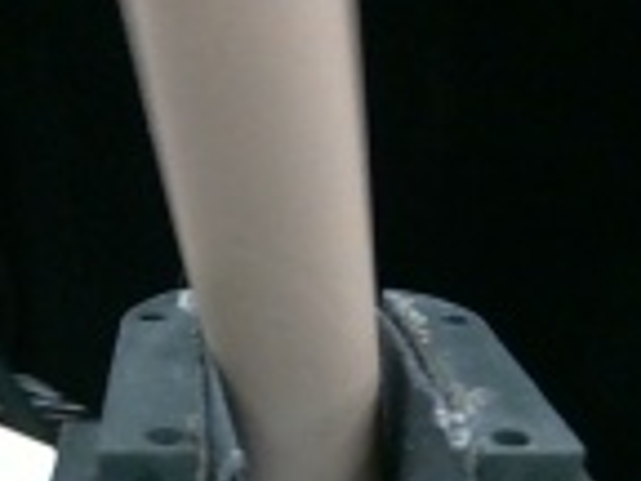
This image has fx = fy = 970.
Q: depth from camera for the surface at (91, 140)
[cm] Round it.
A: 137 cm from the camera.
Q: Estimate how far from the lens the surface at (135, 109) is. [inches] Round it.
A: Somewhere near 52 in.
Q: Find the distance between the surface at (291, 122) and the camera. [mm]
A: Approximately 85 mm.
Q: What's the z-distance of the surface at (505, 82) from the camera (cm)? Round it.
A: It's about 110 cm away.
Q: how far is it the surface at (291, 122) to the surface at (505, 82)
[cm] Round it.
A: About 105 cm.
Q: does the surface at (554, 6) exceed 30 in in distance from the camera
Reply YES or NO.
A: YES
